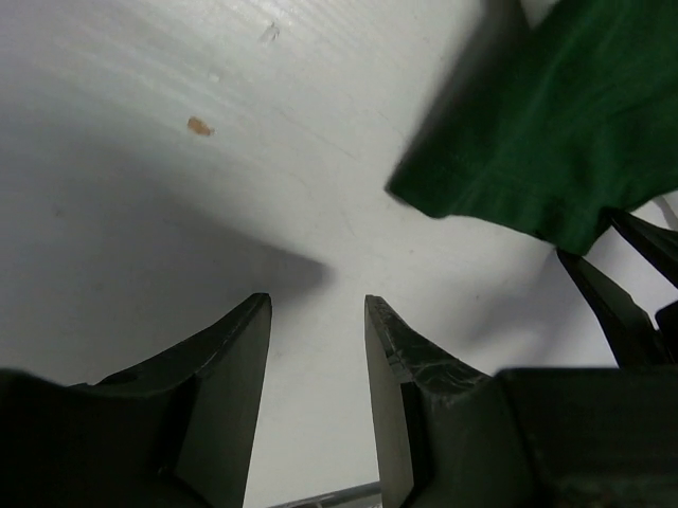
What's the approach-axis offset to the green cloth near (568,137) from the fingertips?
Approx. 7.0 cm.
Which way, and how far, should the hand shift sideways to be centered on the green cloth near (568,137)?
10.6 cm to the right, approximately.
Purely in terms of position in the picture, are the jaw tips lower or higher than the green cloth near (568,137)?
The jaw tips are lower in the picture.
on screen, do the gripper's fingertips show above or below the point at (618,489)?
The gripper's fingertips appear above the point at (618,489) in the photo.
